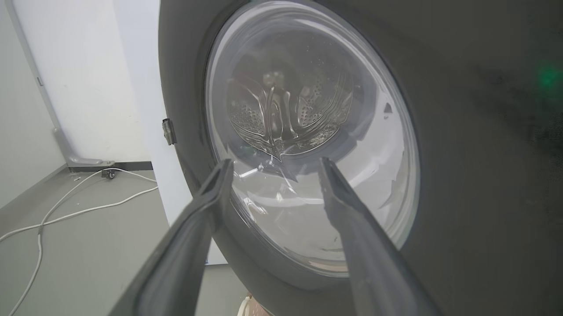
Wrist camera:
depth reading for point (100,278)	59.6 cm
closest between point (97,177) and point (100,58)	Point (100,58)
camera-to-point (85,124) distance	96.8 cm
